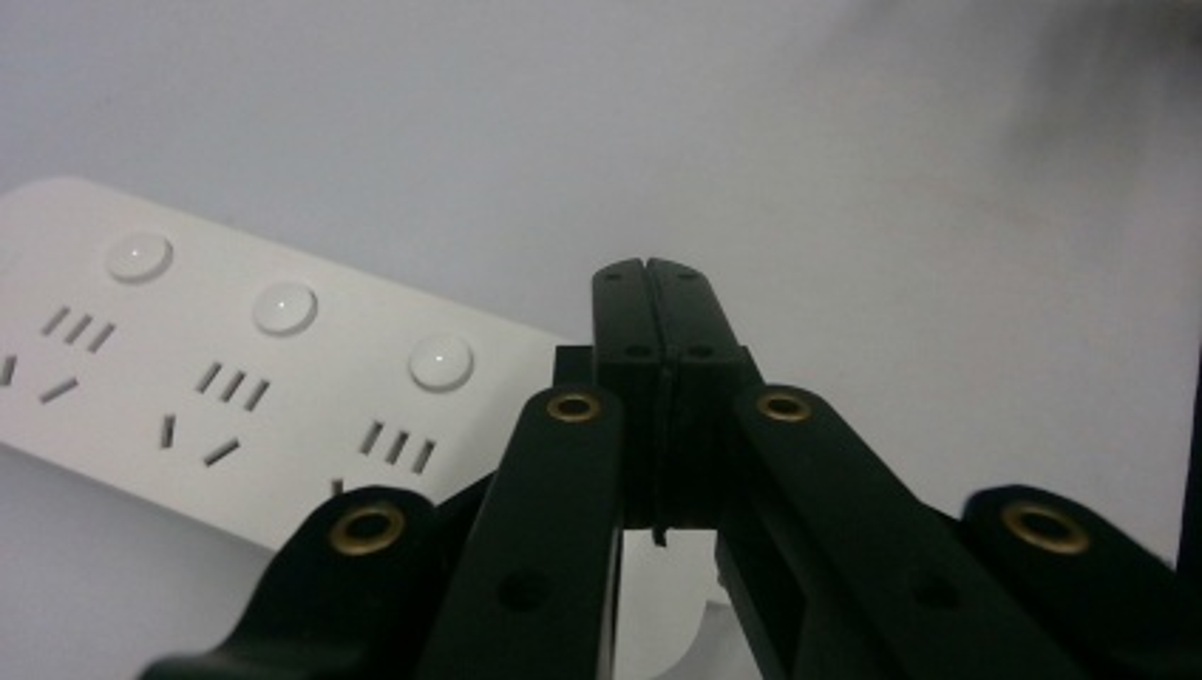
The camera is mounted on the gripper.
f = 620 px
> Counting the power strip seen at (245, 381) and the round button seen at (440, 361), how many lie further right in the image than the round button seen at (440, 361): one or none?
none
> Two claims: the power strip seen at (245, 381) is to the left of the round button seen at (440, 361), or the power strip seen at (245, 381) is to the right of the round button seen at (440, 361), from the camera's view. Which direction appears in the false claim: right or left?
right
